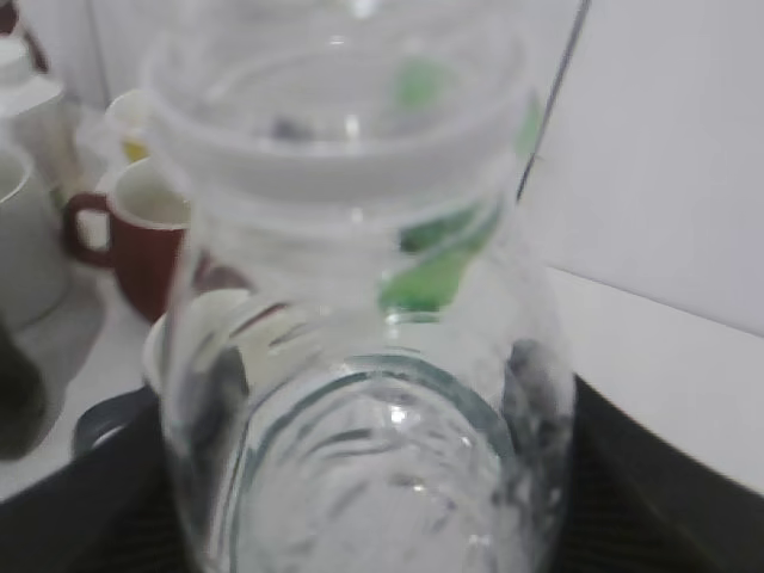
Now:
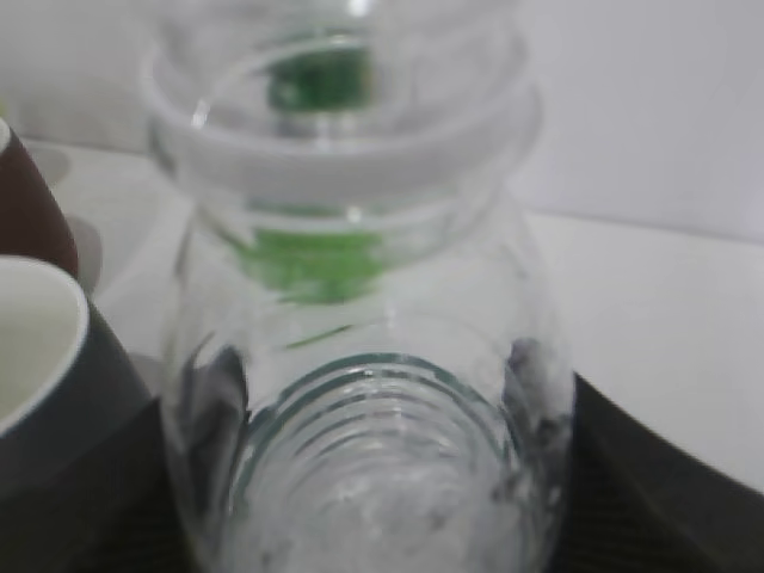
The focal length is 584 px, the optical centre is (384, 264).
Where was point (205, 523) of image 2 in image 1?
on the gripper
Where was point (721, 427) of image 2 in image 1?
hidden
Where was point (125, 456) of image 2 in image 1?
on the gripper
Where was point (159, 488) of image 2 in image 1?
on the gripper
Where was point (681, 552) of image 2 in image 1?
on the gripper
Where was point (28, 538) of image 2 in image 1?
on the gripper
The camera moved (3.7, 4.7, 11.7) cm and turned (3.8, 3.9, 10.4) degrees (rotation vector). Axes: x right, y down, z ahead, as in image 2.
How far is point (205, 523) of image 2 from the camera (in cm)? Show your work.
In image 1: it moves with the camera, so can't triangulate
Depth ≈ 9.7 cm
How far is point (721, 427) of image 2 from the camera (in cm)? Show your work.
In image 1: hidden, so can't triangulate
Depth ≈ 21.6 cm
